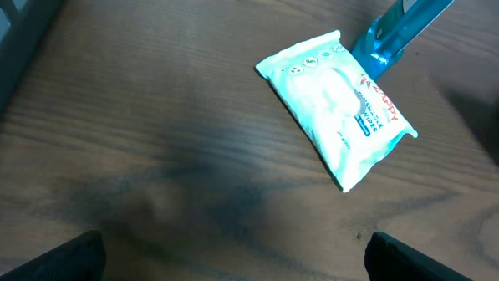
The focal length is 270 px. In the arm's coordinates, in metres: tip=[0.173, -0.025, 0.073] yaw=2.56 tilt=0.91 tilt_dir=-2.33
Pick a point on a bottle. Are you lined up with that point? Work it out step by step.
Bottle: pixel (410, 15)
Where the gripper would land, going straight down: (200, 259)
Gap right in the picture ≈ 0.146 m
Gap up in the picture ≈ 0.180 m
Picture right, in the arm's axes = (cos(yaw), sin(yaw)) = (cos(2.56), sin(2.56)) = (-0.836, 0.549)
Picture up, in the arm's axes = (-sin(yaw), cos(yaw)) = (-0.549, -0.836)
Move = gap right × picture right + gap up × picture up = 0.146 × (-0.836, 0.549) + 0.180 × (-0.549, -0.836) = (-0.221, -0.070) m
New position = tip + move = (0.173, -0.025) + (-0.221, -0.070) = (-0.048, -0.095) m
Distance to move = √((-0.221)² + (-0.070)²) = 0.232 m
Lined up (within 0.02 m)? 0.232 ≥ 0.02, so no
